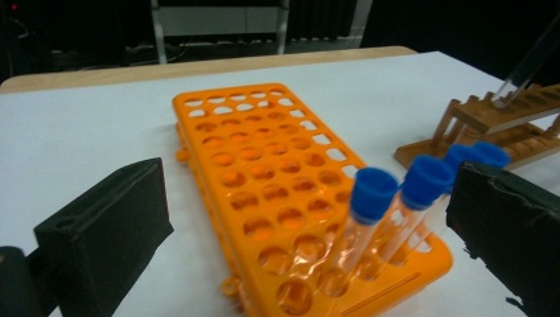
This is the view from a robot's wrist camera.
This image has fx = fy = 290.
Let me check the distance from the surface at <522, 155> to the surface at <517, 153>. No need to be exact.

About 5 mm.

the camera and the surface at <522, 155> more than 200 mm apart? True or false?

True.

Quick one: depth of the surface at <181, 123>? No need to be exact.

About 250 mm.

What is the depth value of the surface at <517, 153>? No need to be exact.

About 336 mm.

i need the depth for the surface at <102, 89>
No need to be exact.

About 366 mm.

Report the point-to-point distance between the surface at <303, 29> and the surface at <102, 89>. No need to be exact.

About 2325 mm.

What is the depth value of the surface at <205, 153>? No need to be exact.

About 218 mm.

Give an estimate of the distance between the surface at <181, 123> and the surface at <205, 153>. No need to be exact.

About 50 mm.

